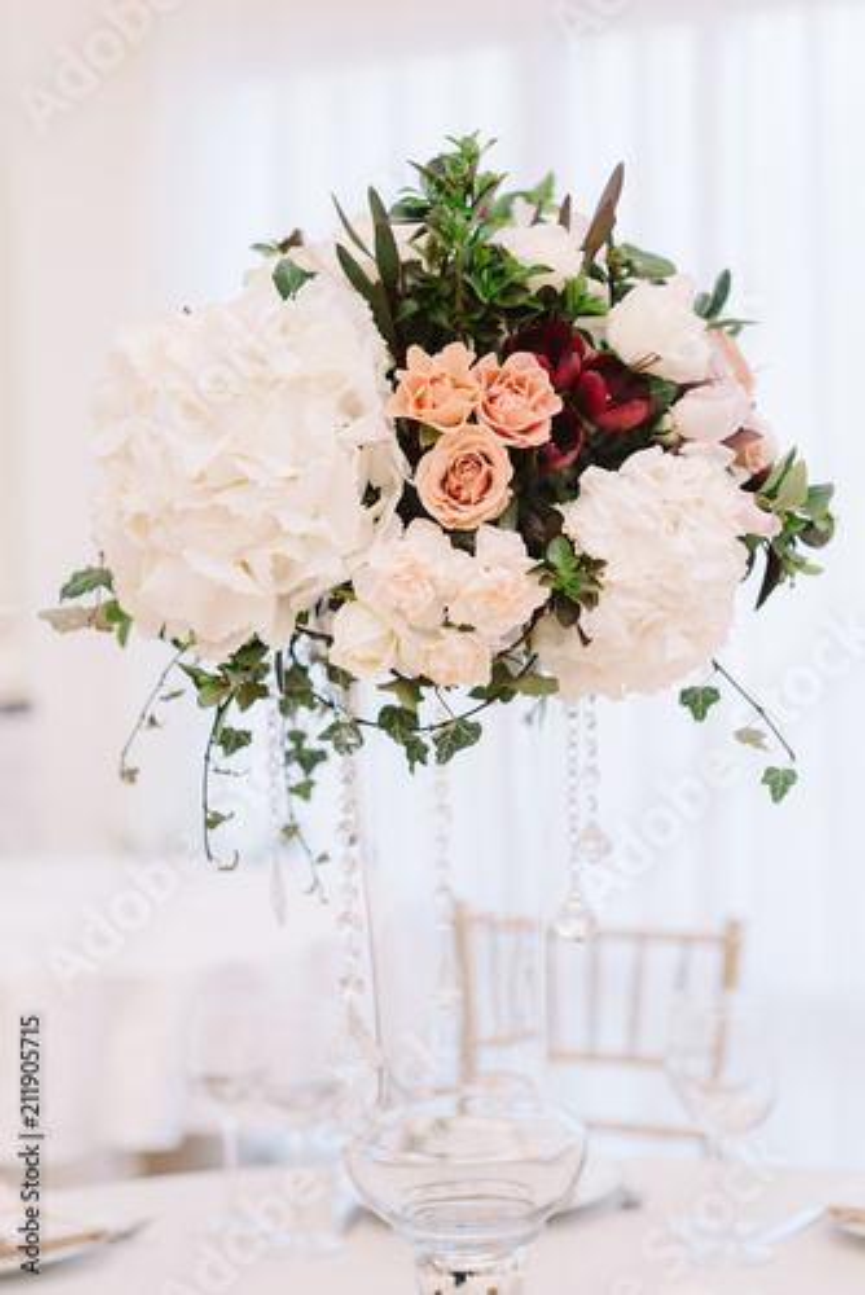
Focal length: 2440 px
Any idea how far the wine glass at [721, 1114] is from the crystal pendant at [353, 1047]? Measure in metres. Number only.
0.593
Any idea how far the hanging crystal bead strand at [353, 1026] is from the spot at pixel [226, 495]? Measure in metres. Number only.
0.342
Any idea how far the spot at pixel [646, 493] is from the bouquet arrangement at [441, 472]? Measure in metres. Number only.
0.122
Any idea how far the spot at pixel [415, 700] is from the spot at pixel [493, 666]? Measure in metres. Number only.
0.054
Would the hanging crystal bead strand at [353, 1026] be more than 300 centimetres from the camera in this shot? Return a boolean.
false
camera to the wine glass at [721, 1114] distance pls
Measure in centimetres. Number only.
200.4
